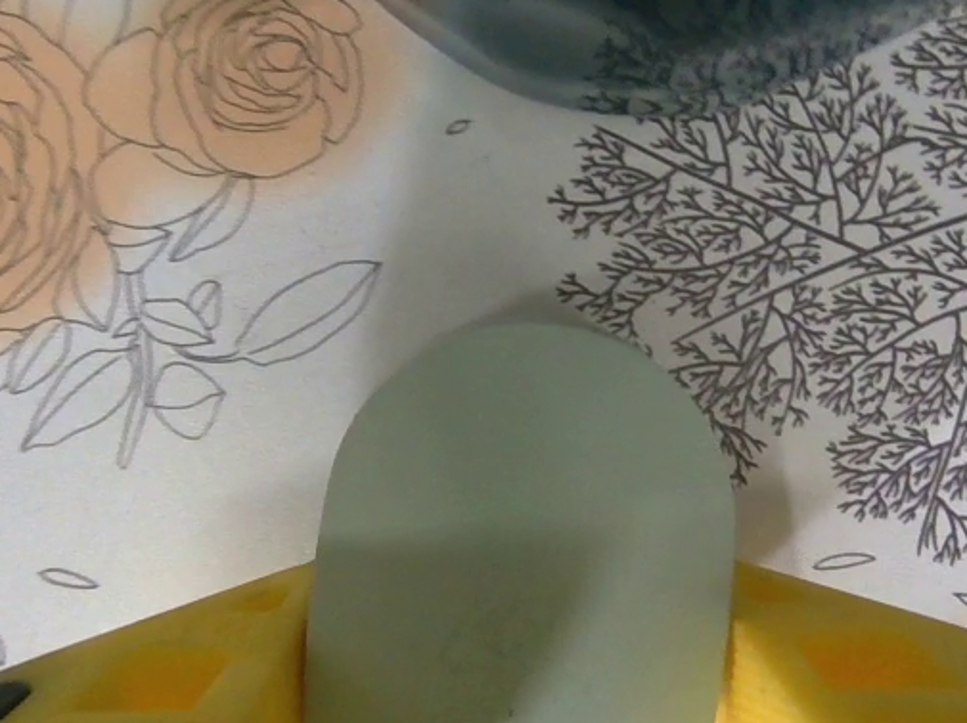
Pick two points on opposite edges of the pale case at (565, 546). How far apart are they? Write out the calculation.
Physical size ≈ 4.0 cm
Opposite edges: (318, 546), (734, 546)
Size in the image = 734 − 318 = 416 px
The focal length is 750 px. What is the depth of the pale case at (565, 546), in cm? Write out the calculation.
Distance = focal length × physical size ÷ size in the image = 750 × 4.0 ÷ 416 = 7.2 cm
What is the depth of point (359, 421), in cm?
7.2
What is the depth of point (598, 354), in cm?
7.1
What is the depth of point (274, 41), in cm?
9.3
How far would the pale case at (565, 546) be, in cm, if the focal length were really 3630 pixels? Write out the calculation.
Distance = focal length × physical size ÷ size in the image = 3630 × 4.0 ÷ 416 = 34.9 cm
